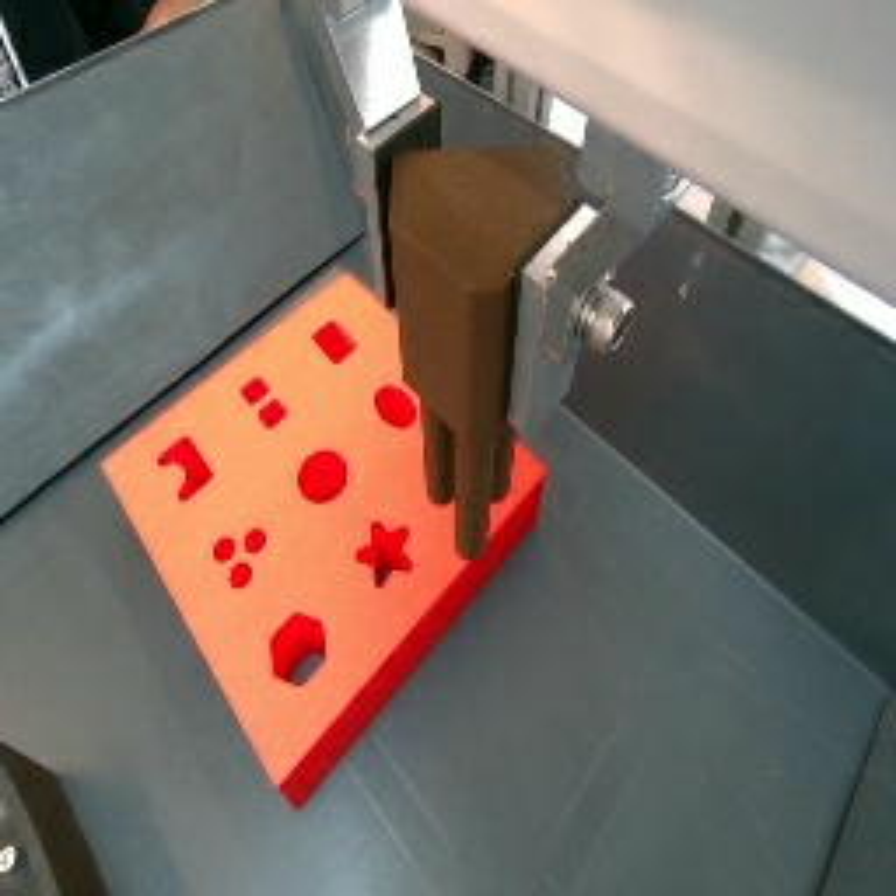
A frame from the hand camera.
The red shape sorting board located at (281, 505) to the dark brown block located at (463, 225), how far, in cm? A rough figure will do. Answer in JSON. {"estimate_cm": 29}
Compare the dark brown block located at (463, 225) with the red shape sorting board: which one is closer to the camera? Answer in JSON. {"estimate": "dark brown block"}
